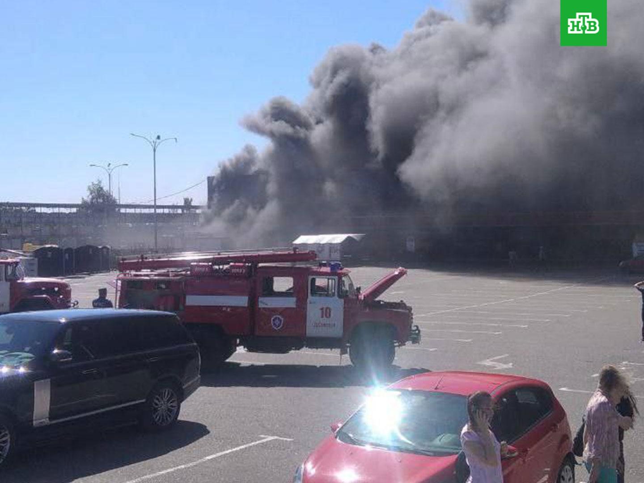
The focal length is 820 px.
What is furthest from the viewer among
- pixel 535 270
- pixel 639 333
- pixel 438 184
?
pixel 438 184

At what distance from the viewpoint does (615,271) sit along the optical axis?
2065 inches

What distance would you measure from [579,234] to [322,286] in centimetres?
5190

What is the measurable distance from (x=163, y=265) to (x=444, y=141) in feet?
170

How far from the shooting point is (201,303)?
15610 millimetres

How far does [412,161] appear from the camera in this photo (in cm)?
6979

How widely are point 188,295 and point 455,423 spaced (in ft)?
33.6

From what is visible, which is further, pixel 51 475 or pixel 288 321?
pixel 288 321

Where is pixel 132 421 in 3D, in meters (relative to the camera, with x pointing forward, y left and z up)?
(9.79, 2.27, -2.15)

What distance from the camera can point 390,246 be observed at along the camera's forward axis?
230 feet

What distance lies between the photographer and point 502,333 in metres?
21.6

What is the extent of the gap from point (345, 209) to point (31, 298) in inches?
2193

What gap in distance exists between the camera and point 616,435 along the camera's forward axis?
5.92 meters

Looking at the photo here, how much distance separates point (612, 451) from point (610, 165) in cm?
5775

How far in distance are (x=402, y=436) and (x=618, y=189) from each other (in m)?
59.5

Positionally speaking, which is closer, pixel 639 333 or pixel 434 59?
pixel 639 333

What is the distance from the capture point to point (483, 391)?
530 centimetres

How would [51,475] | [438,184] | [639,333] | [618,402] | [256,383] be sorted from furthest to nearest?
[438,184] → [639,333] → [256,383] → [51,475] → [618,402]

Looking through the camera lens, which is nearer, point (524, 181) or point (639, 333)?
point (639, 333)

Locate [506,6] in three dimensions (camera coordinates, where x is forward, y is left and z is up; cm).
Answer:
(7635, -1700, 2172)

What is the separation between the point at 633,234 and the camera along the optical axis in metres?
60.8

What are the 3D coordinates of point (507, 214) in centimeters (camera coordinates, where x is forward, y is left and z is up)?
(6654, -1489, 217)

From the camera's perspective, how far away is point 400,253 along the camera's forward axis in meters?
68.6
